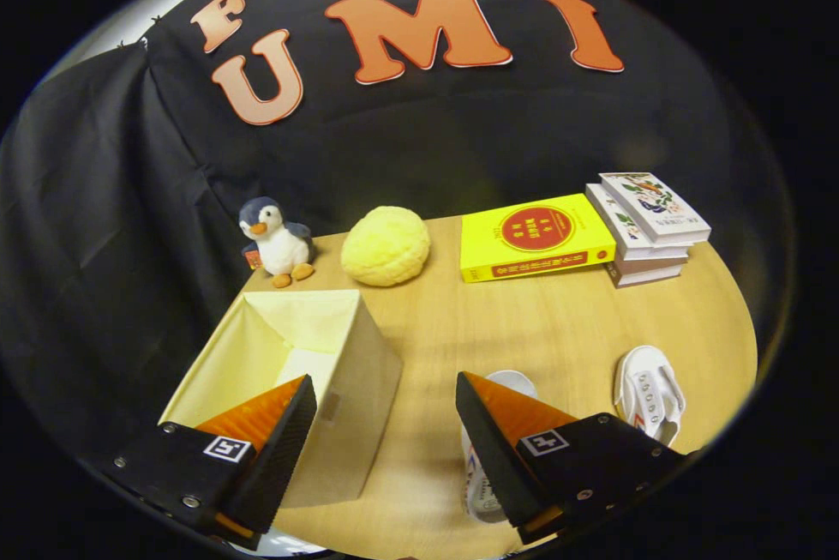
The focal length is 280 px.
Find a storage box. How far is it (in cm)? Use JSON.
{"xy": [347, 390], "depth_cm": 22.5}
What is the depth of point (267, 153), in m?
0.740
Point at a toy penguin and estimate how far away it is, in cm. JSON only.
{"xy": [276, 241], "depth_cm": 59.9}
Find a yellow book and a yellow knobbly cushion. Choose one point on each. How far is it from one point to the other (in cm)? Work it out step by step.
Yellow book: pixel (535, 237), depth ≈ 41.4 cm
Yellow knobbly cushion: pixel (386, 246), depth ≈ 46.0 cm
Difference in the image plane ≈ 24.7 cm
Depth difference = 46.0 - 41.4 = 4.6 cm
Total distance = √(difference in the image plane² + depth difference²) = √(24.7² + 4.6²) = 25.1 cm
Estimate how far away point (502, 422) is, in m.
0.087
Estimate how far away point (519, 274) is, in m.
0.419
